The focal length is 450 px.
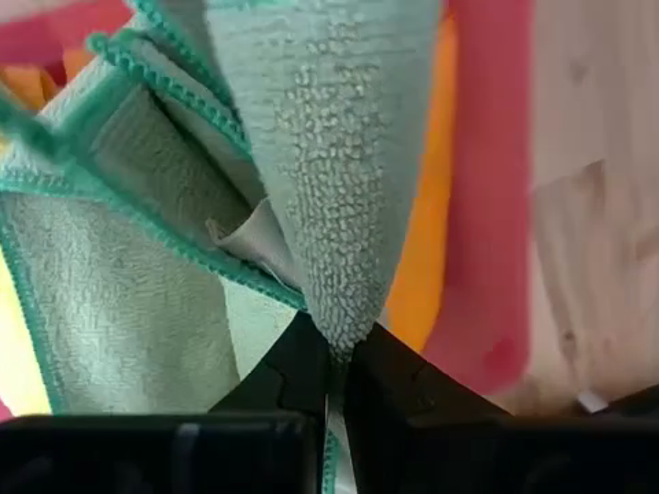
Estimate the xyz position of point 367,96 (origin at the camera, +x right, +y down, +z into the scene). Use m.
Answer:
(0.007, -0.027, 0.080)

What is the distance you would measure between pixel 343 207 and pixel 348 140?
0.01 m

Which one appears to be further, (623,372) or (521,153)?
(623,372)

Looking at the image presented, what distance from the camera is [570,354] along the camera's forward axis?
307 mm

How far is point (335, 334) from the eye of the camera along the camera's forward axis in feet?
0.28

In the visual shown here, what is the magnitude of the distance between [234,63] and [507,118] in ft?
0.62

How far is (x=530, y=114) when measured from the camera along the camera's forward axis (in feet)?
0.77

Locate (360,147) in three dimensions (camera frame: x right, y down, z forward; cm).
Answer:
(0.5, -1.8, 8.2)

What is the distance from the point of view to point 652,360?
321mm

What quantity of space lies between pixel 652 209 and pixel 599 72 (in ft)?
0.30

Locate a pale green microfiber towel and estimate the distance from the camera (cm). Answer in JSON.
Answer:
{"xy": [309, 165], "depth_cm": 8.3}

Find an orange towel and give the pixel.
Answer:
(426, 247)

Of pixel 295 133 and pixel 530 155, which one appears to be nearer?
pixel 295 133

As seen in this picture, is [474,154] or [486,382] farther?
[486,382]

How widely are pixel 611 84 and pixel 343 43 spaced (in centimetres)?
21.6

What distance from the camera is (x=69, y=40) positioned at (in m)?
0.18

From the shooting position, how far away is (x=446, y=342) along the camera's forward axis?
28.4 centimetres

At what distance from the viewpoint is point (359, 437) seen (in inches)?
3.13

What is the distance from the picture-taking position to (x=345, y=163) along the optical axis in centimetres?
8.3
